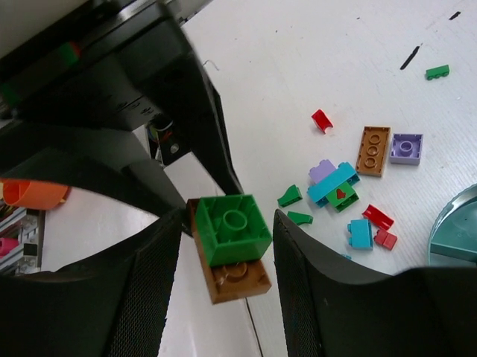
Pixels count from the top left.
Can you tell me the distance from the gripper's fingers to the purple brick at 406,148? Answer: approximately 0.302 m
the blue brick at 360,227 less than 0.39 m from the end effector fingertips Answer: yes
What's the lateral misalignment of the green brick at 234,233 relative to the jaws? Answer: 0.004 m to the right
